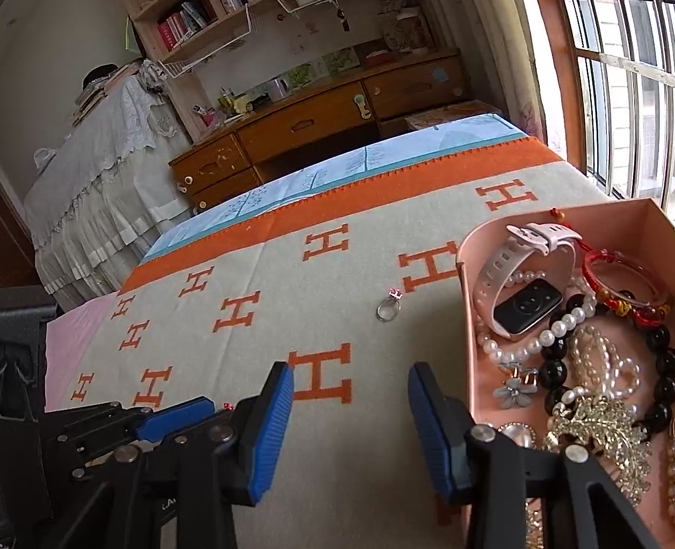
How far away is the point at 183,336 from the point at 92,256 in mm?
1586

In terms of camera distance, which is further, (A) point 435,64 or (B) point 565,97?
(A) point 435,64

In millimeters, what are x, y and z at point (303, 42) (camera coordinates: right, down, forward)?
(-173, -1117, 1290)

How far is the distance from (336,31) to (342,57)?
5.50 inches

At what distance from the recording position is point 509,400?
13.1cm

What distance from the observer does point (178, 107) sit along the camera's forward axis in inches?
50.27

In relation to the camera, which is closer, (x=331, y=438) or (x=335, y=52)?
(x=331, y=438)

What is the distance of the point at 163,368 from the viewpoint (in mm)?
269

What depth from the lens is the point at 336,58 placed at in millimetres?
1335

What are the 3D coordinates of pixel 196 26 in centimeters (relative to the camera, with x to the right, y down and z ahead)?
(-67.1, -115.9, 110.5)

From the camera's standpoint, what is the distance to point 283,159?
1.268 m

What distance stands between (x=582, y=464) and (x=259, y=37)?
1777 mm

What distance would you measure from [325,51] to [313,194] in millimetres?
1317

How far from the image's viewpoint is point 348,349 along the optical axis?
0.206m

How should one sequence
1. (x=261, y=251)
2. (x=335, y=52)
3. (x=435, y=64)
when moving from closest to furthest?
(x=261, y=251), (x=435, y=64), (x=335, y=52)

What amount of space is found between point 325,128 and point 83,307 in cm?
109.3

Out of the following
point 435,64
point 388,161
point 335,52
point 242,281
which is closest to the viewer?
point 242,281

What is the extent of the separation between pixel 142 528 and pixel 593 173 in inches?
43.05

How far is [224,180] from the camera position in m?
1.234

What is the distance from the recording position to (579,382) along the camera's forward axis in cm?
11.5

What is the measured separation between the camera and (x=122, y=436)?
0.153 meters

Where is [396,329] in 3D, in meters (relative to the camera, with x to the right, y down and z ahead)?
(0.037, 0.035, 0.202)

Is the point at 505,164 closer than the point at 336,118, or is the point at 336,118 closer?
the point at 505,164
